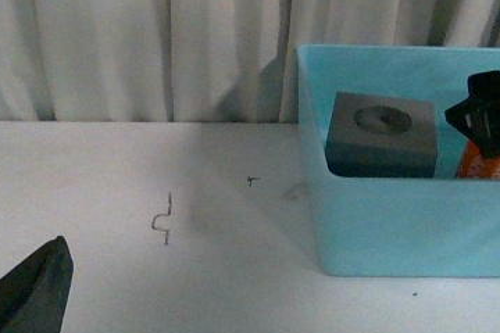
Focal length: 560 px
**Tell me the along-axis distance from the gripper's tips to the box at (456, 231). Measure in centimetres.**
23.7 cm

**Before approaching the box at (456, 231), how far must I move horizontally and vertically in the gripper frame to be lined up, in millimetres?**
155 mm to the right / 199 mm down

